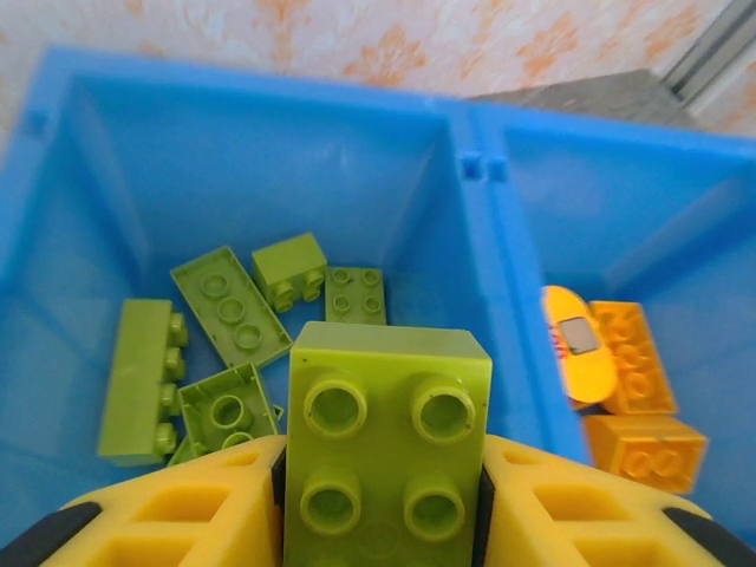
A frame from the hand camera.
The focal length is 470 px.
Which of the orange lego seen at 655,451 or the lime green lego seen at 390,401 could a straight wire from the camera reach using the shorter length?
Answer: the lime green lego
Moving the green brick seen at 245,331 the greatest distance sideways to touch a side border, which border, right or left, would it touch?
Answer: right
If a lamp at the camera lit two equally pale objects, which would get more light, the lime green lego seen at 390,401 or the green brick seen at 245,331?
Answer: the lime green lego
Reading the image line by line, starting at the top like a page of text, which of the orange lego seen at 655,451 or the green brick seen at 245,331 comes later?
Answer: the orange lego
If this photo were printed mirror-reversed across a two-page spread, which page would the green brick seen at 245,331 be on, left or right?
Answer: right
